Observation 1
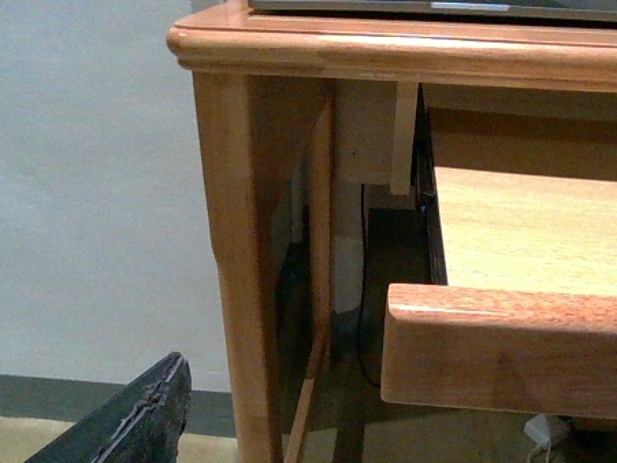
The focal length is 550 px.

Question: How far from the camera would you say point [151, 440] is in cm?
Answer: 8.5 centimetres

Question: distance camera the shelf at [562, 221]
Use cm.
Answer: 29.0 centimetres

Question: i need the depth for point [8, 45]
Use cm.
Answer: 67.8 centimetres

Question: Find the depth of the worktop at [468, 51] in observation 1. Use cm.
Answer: 31.5 centimetres

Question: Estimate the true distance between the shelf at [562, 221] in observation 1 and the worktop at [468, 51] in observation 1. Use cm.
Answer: 11.2 centimetres

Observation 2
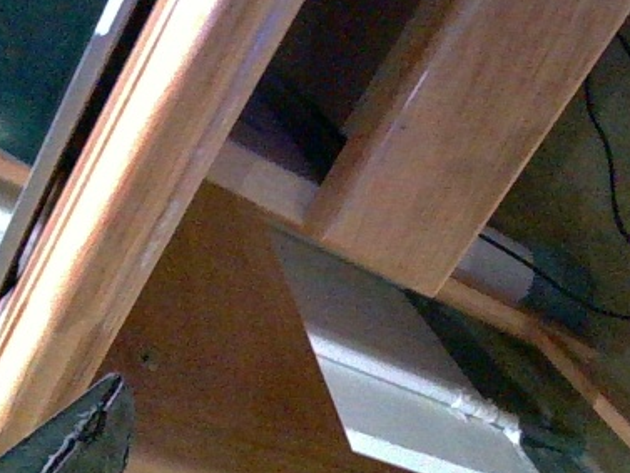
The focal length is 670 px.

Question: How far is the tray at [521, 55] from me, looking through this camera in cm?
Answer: 17.7 centimetres

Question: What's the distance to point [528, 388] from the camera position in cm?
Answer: 92.9 centimetres

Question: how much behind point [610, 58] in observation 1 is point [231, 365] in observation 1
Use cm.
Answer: 18.3 centimetres

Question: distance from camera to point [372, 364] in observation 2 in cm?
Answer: 75.5 centimetres

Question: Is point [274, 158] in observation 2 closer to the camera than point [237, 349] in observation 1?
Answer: Yep

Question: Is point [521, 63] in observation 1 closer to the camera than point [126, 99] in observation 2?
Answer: Nope

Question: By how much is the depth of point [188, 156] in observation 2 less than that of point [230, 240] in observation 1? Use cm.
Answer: 25.8 centimetres

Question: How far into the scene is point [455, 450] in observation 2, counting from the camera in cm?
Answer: 70.0 centimetres

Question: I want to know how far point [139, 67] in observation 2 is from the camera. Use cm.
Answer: 16.7 centimetres

